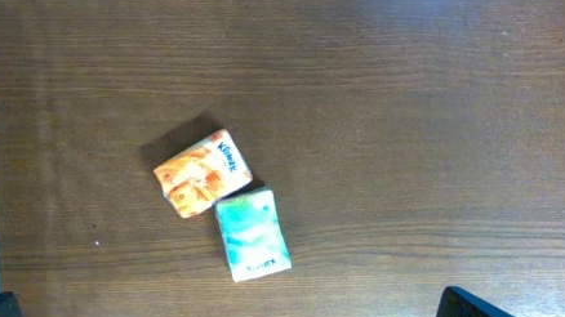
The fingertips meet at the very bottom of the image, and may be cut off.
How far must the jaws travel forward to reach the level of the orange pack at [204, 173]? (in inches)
10.3in
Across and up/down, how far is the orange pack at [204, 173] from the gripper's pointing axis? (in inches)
left: 1.0in; down: 3.9in
